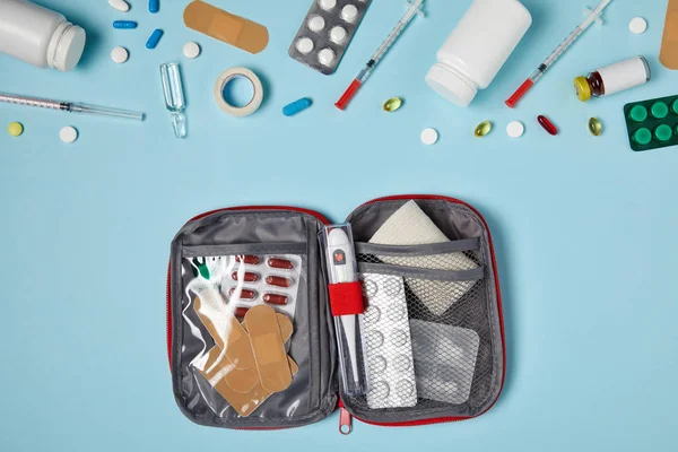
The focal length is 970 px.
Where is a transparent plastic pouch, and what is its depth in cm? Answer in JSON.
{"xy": [243, 327], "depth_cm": 73.6}
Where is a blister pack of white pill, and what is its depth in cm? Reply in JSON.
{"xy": [388, 344], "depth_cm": 72.3}
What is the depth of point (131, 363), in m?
0.79
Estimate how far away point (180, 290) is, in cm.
74.3
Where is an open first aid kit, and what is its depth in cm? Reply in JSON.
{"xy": [335, 315], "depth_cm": 72.7}
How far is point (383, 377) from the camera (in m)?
0.73
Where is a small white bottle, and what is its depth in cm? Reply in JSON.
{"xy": [614, 78], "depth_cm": 76.8}
